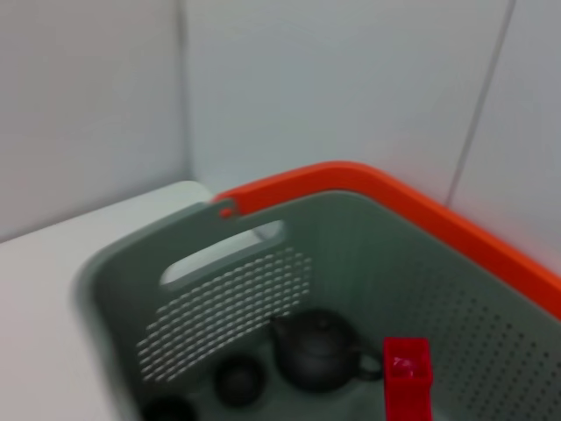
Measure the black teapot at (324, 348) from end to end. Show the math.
Actual size: about 8.0 cm
Opposite edges: (276, 359), (360, 341)
Size in pixels = sqrt((360 - 276)^2 + (359 - 341)^2) = 86 px
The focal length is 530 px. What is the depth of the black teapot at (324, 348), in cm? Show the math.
Distance from the camera = focal length * actual size / size in pixels = 530 * 8.0 / 86 = 49.3 cm
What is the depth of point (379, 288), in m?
0.485
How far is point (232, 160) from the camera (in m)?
0.661
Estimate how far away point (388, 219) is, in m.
0.441
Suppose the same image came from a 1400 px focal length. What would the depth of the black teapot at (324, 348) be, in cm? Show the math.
Distance from the camera = focal length * actual size / size in pixels = 1400 * 8.0 / 86 = 130.2 cm
